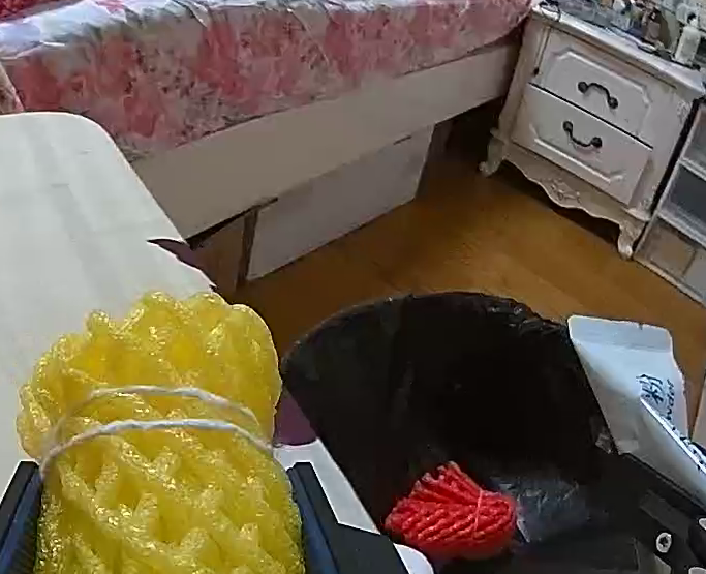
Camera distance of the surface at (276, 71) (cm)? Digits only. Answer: 89.4
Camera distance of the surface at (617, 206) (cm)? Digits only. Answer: 176.0
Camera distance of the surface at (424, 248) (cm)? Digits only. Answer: 153.7
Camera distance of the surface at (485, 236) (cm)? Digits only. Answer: 166.2
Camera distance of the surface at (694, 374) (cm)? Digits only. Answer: 144.1
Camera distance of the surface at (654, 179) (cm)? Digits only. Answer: 165.9
